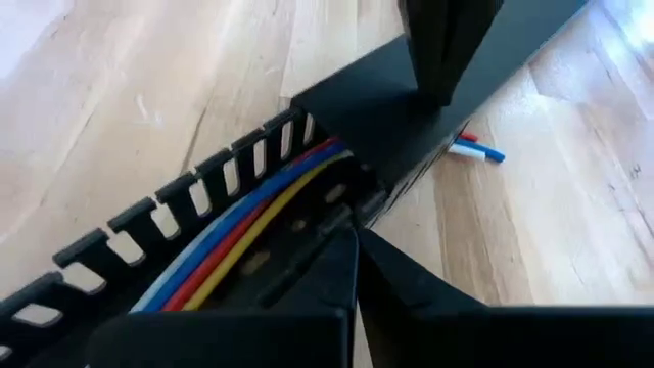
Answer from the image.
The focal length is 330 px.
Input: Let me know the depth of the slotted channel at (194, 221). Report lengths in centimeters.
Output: 12.2 centimeters.
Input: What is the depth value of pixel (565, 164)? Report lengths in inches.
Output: 7.6 inches.
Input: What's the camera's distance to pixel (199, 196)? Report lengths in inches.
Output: 5.5 inches.
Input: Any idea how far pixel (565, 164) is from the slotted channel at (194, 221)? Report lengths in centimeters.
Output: 20.2 centimeters.
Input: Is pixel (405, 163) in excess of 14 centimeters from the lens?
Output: No.
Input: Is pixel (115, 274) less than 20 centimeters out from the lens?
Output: Yes.
